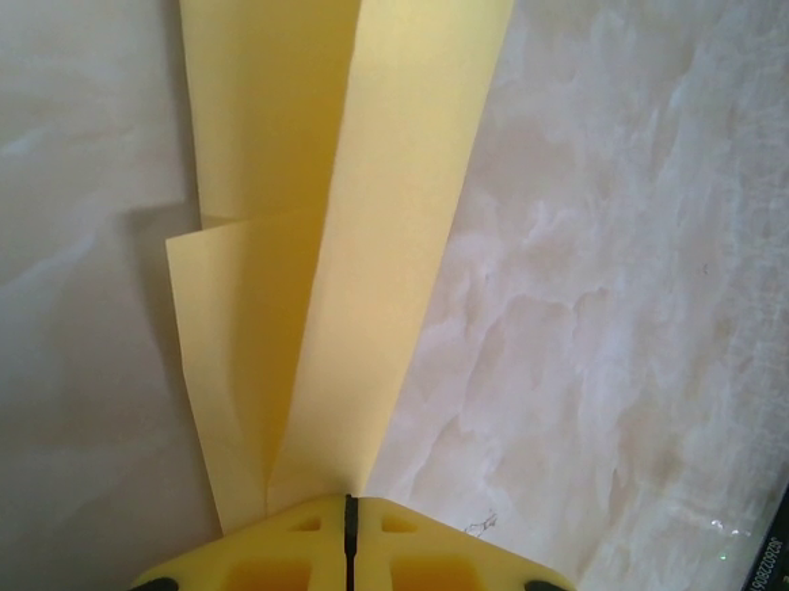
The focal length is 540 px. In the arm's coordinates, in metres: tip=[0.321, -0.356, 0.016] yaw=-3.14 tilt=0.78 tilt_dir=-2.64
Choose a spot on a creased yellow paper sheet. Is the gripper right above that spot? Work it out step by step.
Creased yellow paper sheet: pixel (338, 109)
Where the gripper would land: (339, 518)
Offset right in the picture ≈ -0.011 m
Offset up in the picture ≈ 0.066 m
Picture right, in the arm's axes = (cos(yaw), sin(yaw)) = (cos(-3.14), sin(-3.14)) = (-1.000, -0.002)
Picture up, in the arm's axes = (-sin(yaw), cos(yaw)) = (0.002, -1.000)
Move = offset right × picture right + offset up × picture up = -0.011 × (-1.000, -0.002) + 0.066 × (0.002, -1.000) = (0.011, -0.066) m
New position = tip + move = (0.321, -0.356) + (0.011, -0.066) = (0.332, -0.422) m
Distance to move = √(0.011² + (-0.066)²) = 0.067 m
Lined up (within 0.02 m)? 0.067 ≥ 0.02, so no
